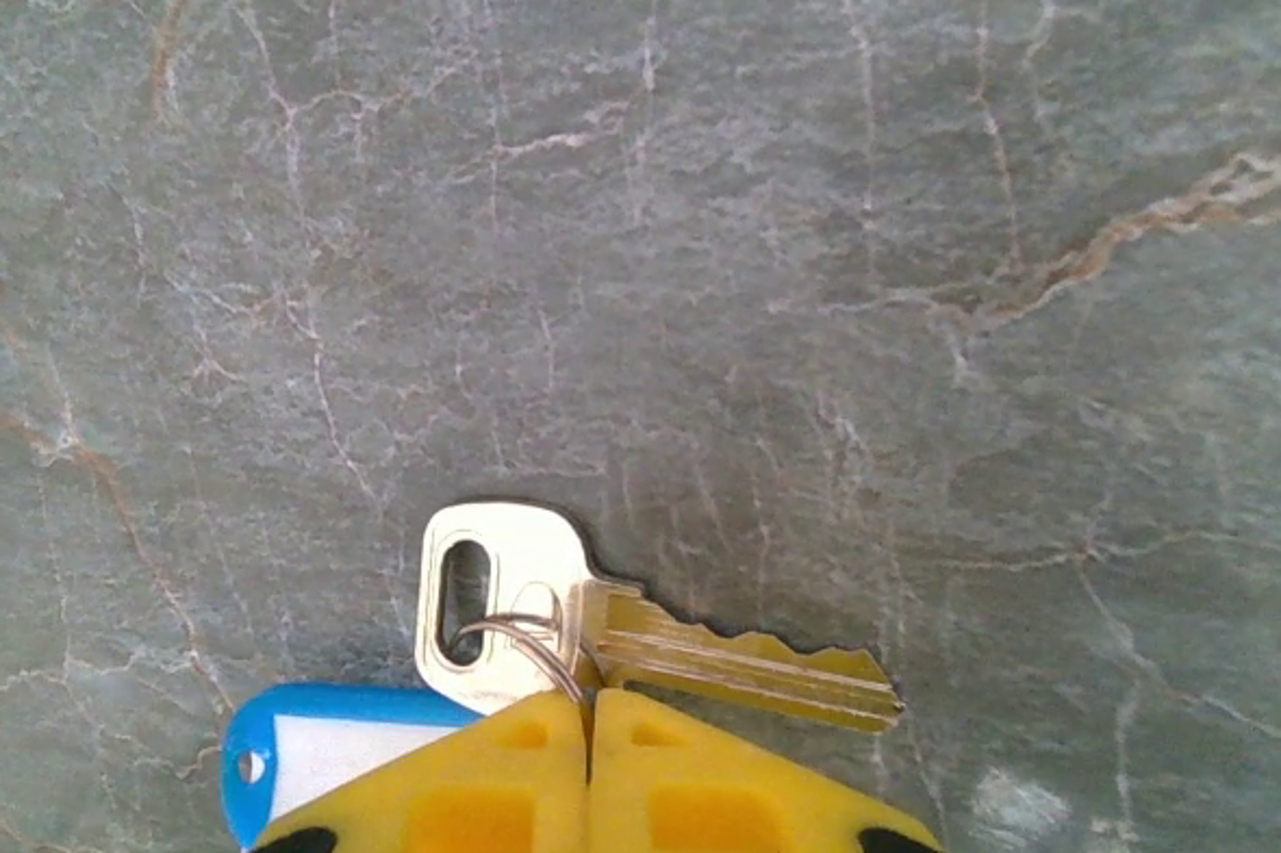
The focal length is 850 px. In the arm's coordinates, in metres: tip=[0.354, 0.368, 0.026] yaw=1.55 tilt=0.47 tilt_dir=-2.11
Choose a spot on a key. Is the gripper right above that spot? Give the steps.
Key: at (511, 587)
Going straight down, the gripper lands at: (613, 714)
Offset right in the image ≈ -0.011 m
Offset up in the image ≈ 0.016 m
Image right, in the arm's axes = (cos(yaw), sin(yaw)) = (cos(1.55), sin(1.55)) = (0.021, 1.000)
Image up, in the arm's axes = (-sin(yaw), cos(yaw)) = (-1.000, 0.021)
Move = offset right × image right + offset up × image up = -0.011 × (0.021, 1.000) + 0.016 × (-1.000, 0.021) = (-0.016, -0.011) m
Target = tip + move = (0.354, 0.368) + (-0.016, -0.011) = (0.338, 0.357) m
Length of the move = √((-0.016)² + (-0.011)²) = 0.019 m
Lined up (within 0.02 m)? 0.019 < 0.02, so yes
